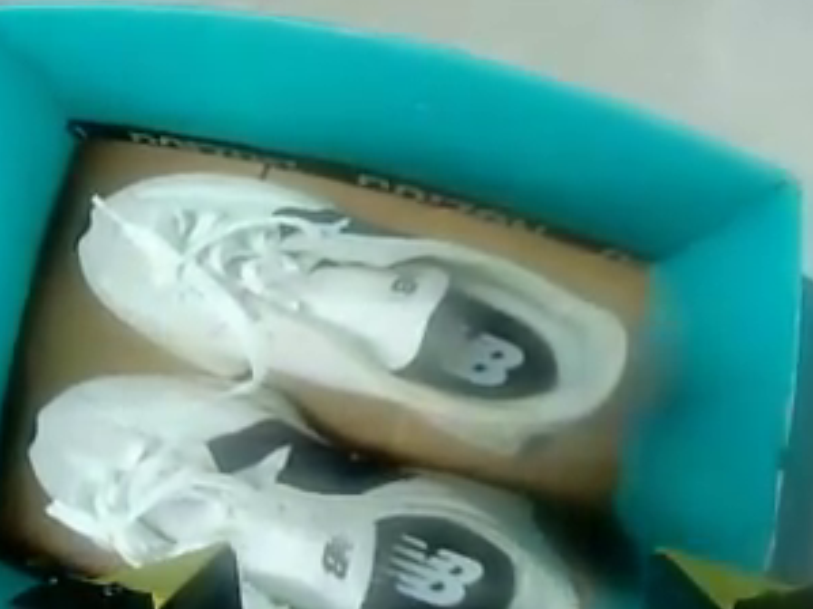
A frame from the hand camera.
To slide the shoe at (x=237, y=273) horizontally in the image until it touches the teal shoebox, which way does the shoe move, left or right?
right
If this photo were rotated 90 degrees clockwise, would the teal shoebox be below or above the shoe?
below
